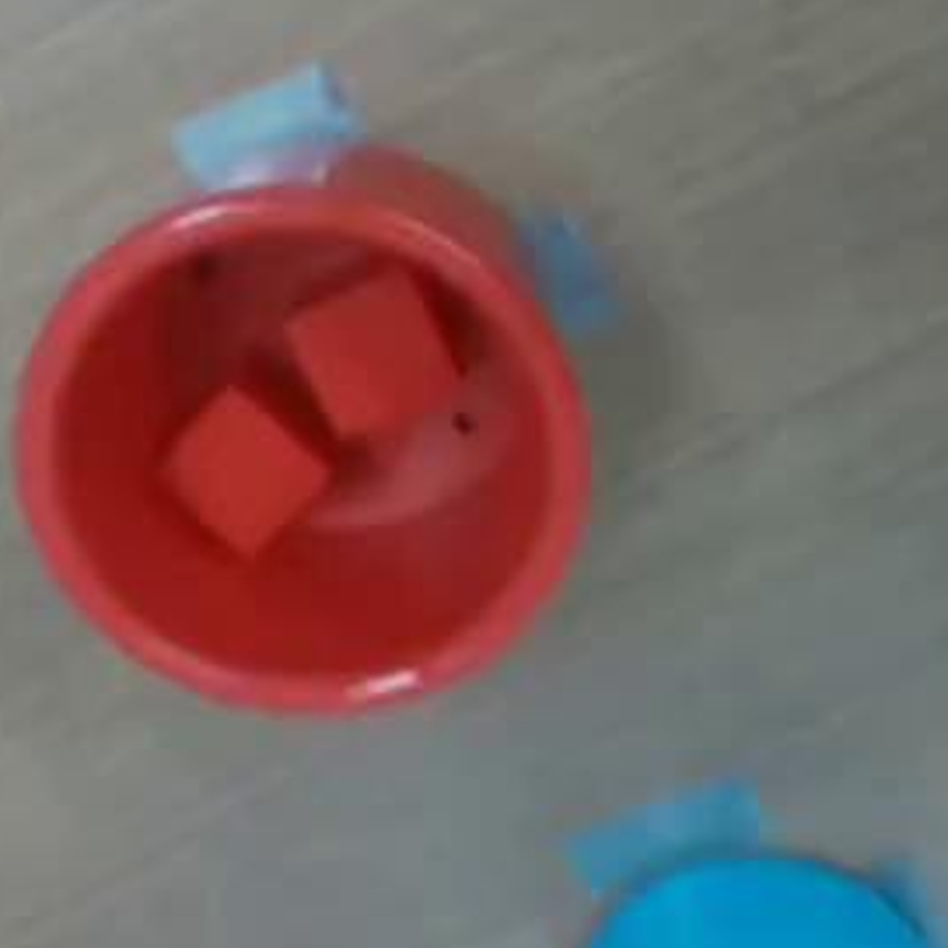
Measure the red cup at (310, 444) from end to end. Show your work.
Real size: about 9.5 cm
Edges: (43, 554), (557, 343)
Size in the image = sqrt((557 - 43)^2 + (554 - 343)^2) = 556 px
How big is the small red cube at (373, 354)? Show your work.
Real size: about 2.7 cm
Edges: (343, 293), (407, 421)
Size in the image = sqrt((407 - 343)^2 + (421 - 293)^2) = 143 px
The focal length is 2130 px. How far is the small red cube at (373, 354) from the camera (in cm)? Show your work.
Distance from the camera = focal length * real size / size in the image = 2130 * 2.7 / 143 = 40.2 cm
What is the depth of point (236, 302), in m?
0.413
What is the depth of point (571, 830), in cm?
47.1
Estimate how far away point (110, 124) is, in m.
0.405
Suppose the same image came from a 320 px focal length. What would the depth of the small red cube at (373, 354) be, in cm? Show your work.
Distance from the camera = focal length * real size / size in the image = 320 * 2.7 / 143 = 6.0 cm
